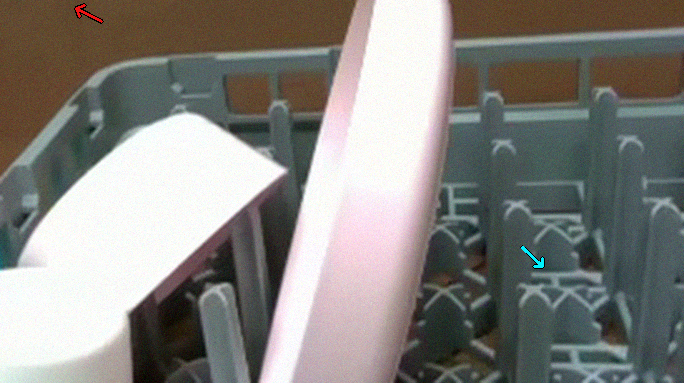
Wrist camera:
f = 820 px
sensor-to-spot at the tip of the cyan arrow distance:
416 mm
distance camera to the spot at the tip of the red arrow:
583 mm
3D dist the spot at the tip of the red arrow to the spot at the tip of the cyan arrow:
380 mm
